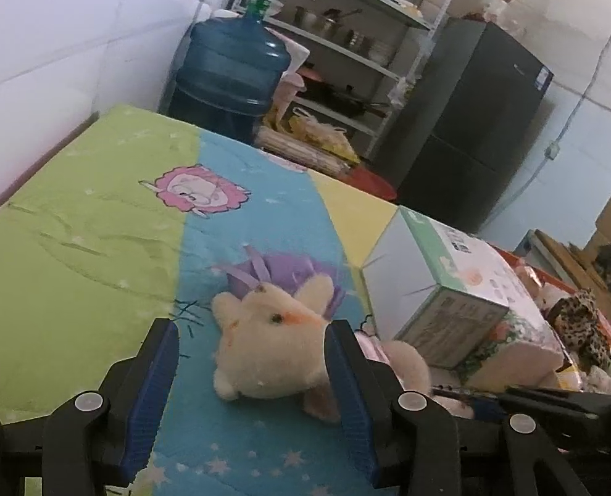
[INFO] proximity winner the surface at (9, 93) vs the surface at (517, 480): the surface at (517, 480)
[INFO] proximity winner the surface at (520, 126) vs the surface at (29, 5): the surface at (29, 5)
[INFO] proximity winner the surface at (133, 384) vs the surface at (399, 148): the surface at (133, 384)
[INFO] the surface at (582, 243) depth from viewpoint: 158.7 centimetres
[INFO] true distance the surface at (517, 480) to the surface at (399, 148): 226.1 centimetres
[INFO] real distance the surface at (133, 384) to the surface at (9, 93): 20.7 centimetres
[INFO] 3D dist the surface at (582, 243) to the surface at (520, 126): 76.1 centimetres
